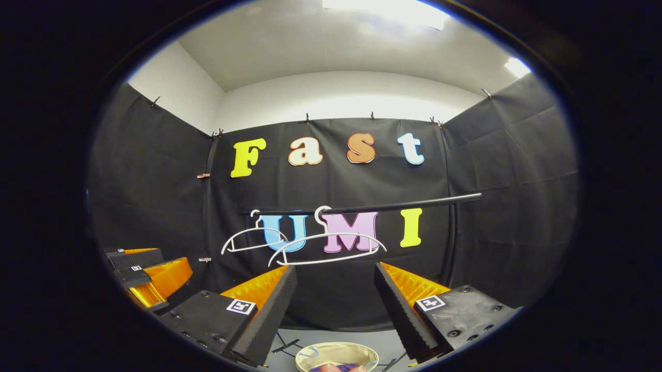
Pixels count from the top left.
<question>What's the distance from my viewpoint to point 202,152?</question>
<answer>About 99.8 cm.</answer>
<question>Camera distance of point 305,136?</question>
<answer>112.9 cm from the camera.</answer>
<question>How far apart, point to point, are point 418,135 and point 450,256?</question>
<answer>Straight line: 107.0 cm.</answer>
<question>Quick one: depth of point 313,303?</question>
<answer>Somewhere near 86.8 cm.</answer>
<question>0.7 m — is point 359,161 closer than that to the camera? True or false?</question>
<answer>False.</answer>
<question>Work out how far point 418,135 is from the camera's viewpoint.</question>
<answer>Approximately 113.7 cm.</answer>
